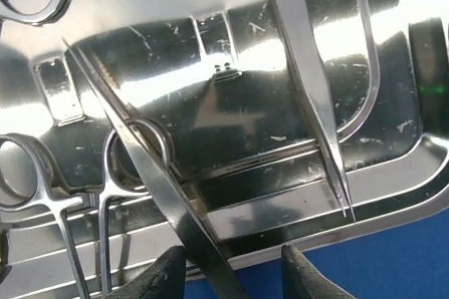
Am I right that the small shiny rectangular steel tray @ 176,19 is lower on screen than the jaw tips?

no

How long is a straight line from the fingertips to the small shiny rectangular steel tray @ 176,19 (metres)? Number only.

0.087

